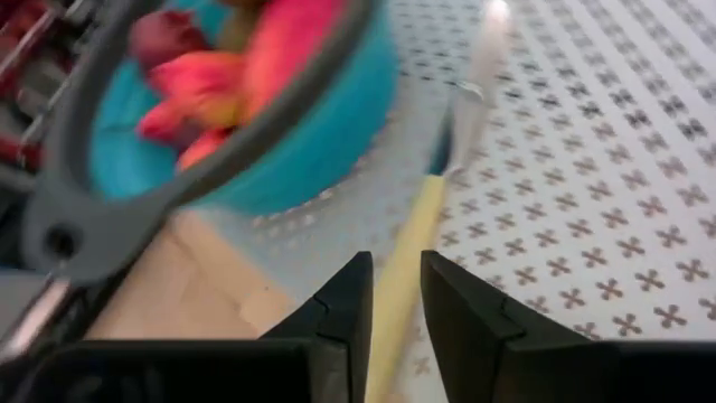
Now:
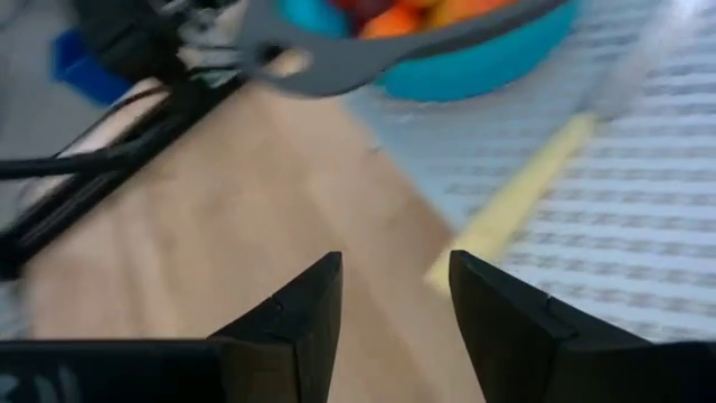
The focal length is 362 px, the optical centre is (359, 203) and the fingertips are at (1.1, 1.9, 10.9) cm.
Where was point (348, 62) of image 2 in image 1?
[117, 231]
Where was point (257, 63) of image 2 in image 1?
[50, 255]
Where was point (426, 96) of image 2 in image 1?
[282, 207]
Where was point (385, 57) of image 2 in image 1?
[150, 214]
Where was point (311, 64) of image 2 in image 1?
[86, 244]
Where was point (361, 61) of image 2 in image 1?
[129, 225]
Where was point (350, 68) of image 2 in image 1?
[119, 238]
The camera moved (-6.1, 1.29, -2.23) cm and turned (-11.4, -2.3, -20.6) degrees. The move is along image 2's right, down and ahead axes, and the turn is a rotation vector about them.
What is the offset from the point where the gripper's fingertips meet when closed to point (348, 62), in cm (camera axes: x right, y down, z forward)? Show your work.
In image 1: (117, 231)
Lens distortion: small
With the camera's turn undone = (117, 231) rotated by (11.4, 2.3, 20.6) degrees = (149, 75)
Disparity in x = 149 − 348 = -199 px
Pixels from centre = 149 − 359 = -210 px
Depth = (focal length × move right − pixels from centre × move ahead) ÷ disparity = (362 × (-6.1) − (-210) × (-2.23)) ÷ (-199) = (-2208.2 − 468.3) ÷ (-199) = -2676.5 ÷ (-199) = 13.4 cm
Right of the camera = (x − centre x) × depth ÷ focal length = (348 − 359) × 13.4 ÷ 362 = -0.4 cm
Down from the camera = (y − centre y) × depth ÷ focal length = (62 − 203) × 13.4 ÷ 362 = -5.2 cm
Offset = (right, down, depth) − fingertips = (-0.4, -5.2, 13.4) − (1.1, 1.9, 10.9) = (-1.5, -7.1, 2.5) cm
Between the fingers? no
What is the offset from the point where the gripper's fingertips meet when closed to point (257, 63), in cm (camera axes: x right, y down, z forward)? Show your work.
In image 1: (50, 255)
Lens distortion: small
With the camera's turn undone = (50, 255) rotated by (11.4, 2.3, 20.6) degrees = (82, 76)
Disparity in x = 82 − 257 = -175 px
Pixels from centre = 82 − 359 = -277 px
Depth = (focal length × move right − pixels from centre × move ahead) ÷ disparity = (362 × (-6.1) − (-277) × (-2.23)) ÷ (-175) = (-2208.2 − 617.71) ÷ (-175) = -2825.91 ÷ (-175) = 16.1 cm
Right of the camera = (x − centre x) × depth ÷ focal length = (257 − 359) × 16.1 ÷ 362 = -4.5 cm
Down from the camera = (y − centre y) × depth ÷ focal length = (63 − 203) × 16.1 ÷ 362 = -6.2 cm
Offset = (right, down, depth) − fingertips = (-4.5, -6.2, 16.1) − (1.1, 1.9, 10.9) = (-5.6, -8.1, 5.2) cm
Between the fingers? no
